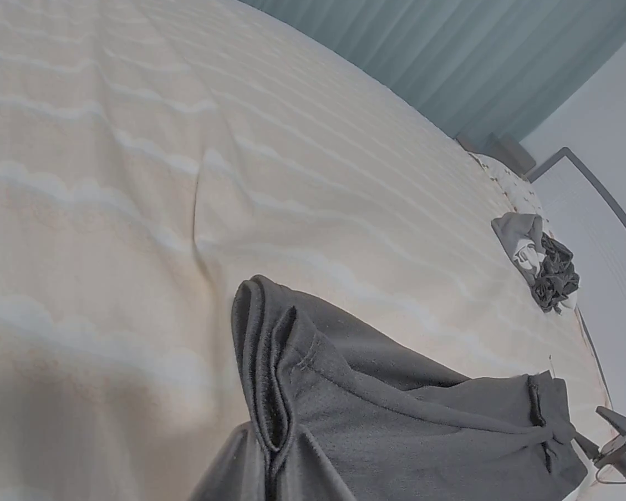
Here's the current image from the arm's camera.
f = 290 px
The surface at <80, 394> or the surface at <347, 197>: which one is farther away from the camera?
The surface at <347, 197>, it's more distant.
the surface at <121, 491> further than 2 in from cam
Yes.
How much extra distance from the camera does the surface at <509, 152> have compared with the surface at <399, 137>? A rough figure will do.
Close to 39 in.
Depth reading at the surface at <444, 358>? A rough figure will do.
The surface at <444, 358> sits about 10 in away.
